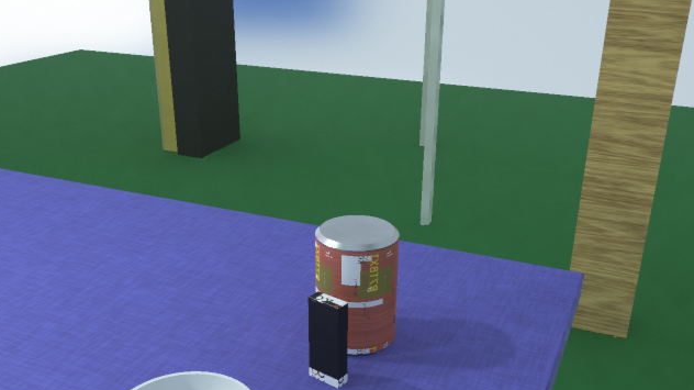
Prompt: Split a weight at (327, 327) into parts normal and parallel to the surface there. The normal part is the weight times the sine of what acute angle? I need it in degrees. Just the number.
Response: 0

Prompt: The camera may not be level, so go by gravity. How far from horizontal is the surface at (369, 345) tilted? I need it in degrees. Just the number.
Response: 90

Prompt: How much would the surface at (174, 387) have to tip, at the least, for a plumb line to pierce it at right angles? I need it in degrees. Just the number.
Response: 78

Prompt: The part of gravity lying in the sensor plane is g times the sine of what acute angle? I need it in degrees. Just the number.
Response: 70

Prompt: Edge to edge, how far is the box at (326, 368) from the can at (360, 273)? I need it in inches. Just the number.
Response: 1.0

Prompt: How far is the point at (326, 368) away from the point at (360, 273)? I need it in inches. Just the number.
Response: 3.3

